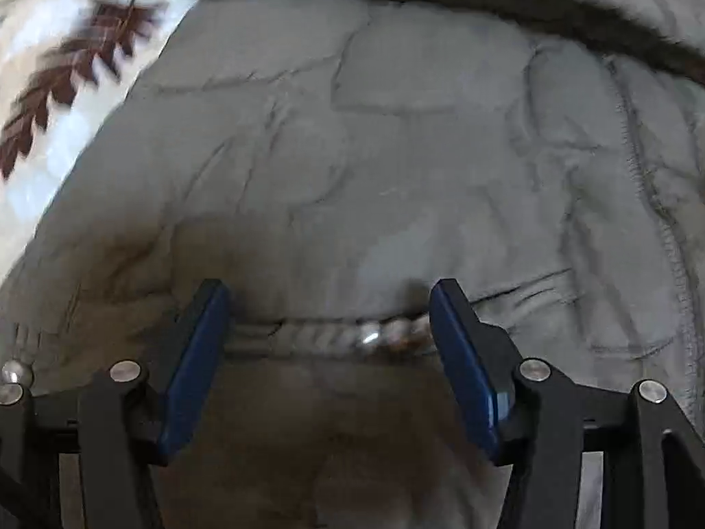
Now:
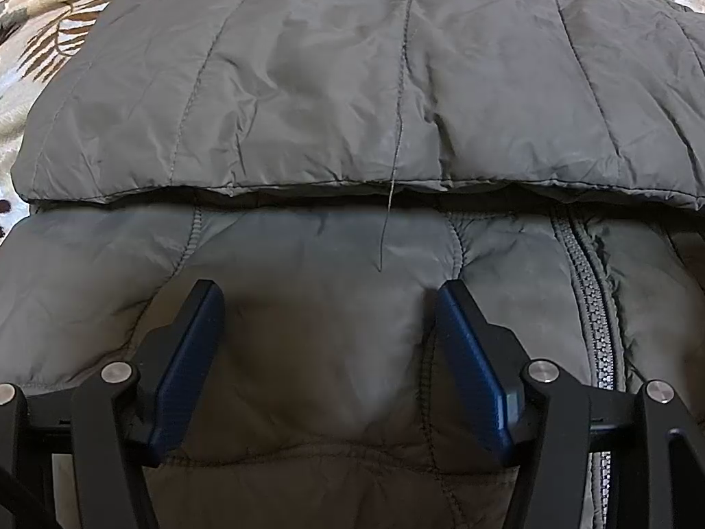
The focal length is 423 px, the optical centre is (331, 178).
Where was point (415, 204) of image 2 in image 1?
[506, 17]
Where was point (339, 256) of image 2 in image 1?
[471, 26]
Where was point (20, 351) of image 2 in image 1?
[245, 57]
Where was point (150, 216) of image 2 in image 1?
out of view
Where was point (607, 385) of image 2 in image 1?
[624, 120]
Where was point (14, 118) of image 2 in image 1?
out of view
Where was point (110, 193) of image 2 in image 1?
out of view
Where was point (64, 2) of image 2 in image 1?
out of view
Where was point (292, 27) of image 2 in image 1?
out of view
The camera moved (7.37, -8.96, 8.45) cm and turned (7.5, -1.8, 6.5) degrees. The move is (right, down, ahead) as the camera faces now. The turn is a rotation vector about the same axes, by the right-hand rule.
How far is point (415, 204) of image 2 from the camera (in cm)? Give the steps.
Match in image 1: (506, 17)
Lens distortion: too large to triangulate
Depth by eye ≈ 15.4 cm
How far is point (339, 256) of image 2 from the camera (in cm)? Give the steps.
Match in image 1: (471, 26)
Lens distortion: too large to triangulate
Depth by eye ≈ 13.7 cm
